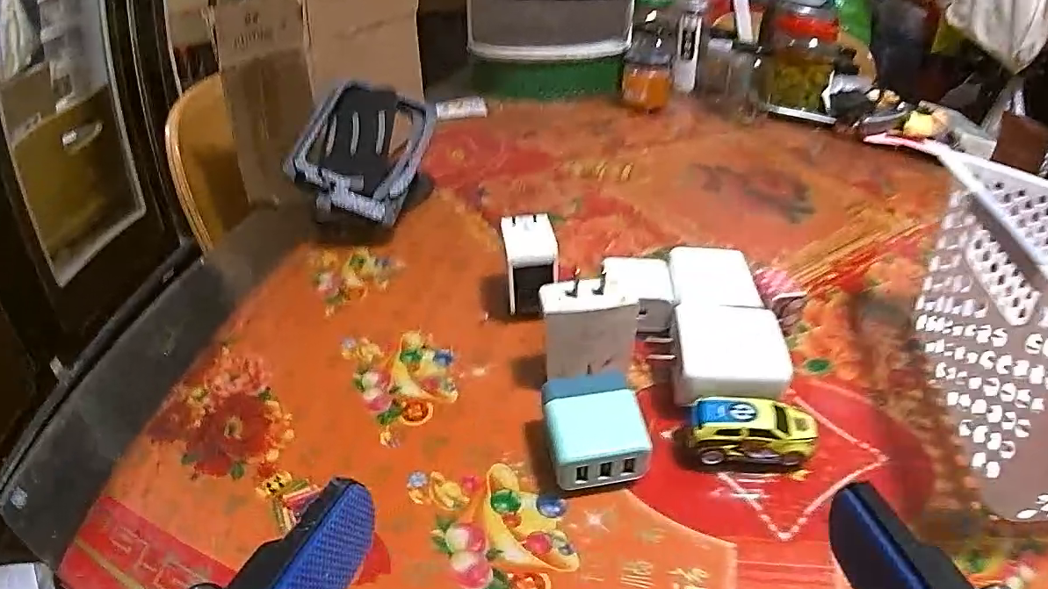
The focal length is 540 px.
Q1. For grasp planning, which is the physically smaller object: the grey-black phone stand at pixel x=364, y=156 or the teal USB charger at pixel x=596, y=439?
A1. the teal USB charger

Q2. Against the yellow toy car at pixel x=746, y=434, is the grey-black phone stand at pixel x=364, y=156 positioned right or left in this shot?
A2. left

Q3. Which horizontal direction does the teal USB charger at pixel x=596, y=439 take toward the grey-black phone stand at pixel x=364, y=156 in this image, right or left?
A3. left

Q4. Using the teal USB charger at pixel x=596, y=439 as the anchor, which vertical direction in the image is the grey-black phone stand at pixel x=364, y=156? Answer up or down.
A4. up

Q5. Destination is the grey-black phone stand at pixel x=364, y=156. Moving the teal USB charger at pixel x=596, y=439 there: closer to the camera or farther from the camera?
A5. farther

Q6. Is the grey-black phone stand at pixel x=364, y=156 located up or down from the yellow toy car at pixel x=746, y=434, as seen in the picture?
A6. up

Q7. In terms of distance from the camera, is the grey-black phone stand at pixel x=364, y=156 closer or farther than the yellow toy car at pixel x=746, y=434?
A7. farther

